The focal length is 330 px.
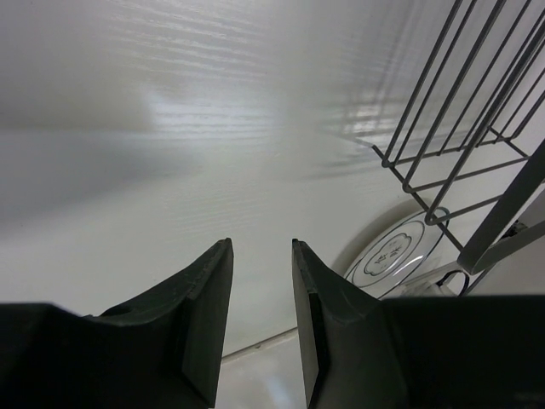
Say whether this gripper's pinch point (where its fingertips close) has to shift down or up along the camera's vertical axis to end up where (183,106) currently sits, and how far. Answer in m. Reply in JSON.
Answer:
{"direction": "up", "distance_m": 0.067}

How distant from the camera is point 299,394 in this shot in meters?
0.65

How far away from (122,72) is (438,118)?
224 mm

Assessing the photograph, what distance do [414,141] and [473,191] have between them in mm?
219

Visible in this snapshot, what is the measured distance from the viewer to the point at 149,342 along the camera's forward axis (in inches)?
2.07

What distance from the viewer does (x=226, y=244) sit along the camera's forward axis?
13.3 cm

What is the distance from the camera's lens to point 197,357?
0.08 meters

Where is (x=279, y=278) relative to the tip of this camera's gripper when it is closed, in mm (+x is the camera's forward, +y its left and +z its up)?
(176, -11, -53)

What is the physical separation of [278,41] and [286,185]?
10.1 cm

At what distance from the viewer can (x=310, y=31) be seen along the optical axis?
0.17 m

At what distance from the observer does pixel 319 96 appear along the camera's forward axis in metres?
0.20

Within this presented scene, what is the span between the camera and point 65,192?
6.32 inches

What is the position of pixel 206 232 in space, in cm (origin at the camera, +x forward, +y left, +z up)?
(23.0, 4.8, -1.9)

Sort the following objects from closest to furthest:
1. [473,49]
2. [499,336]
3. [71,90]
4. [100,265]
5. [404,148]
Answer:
[499,336] < [71,90] < [100,265] < [473,49] < [404,148]

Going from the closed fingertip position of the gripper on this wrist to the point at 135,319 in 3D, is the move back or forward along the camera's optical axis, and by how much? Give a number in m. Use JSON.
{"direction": "back", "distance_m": 0.088}

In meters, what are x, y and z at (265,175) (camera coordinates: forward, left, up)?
(0.224, 0.007, 0.019)

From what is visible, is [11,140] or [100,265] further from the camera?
[100,265]

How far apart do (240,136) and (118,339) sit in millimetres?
159

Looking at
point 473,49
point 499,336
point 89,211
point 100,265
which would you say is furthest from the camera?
point 473,49

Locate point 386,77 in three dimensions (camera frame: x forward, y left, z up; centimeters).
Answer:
(22.2, -7.4, 8.5)

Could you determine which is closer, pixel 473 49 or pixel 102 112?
pixel 102 112

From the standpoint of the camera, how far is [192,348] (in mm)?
79

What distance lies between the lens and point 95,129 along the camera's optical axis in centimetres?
14.9

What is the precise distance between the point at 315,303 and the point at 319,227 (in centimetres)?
22.9

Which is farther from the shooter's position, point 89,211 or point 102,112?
point 89,211

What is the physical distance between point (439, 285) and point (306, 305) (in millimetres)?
632

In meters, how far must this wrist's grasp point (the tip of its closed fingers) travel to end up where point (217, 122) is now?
0.07
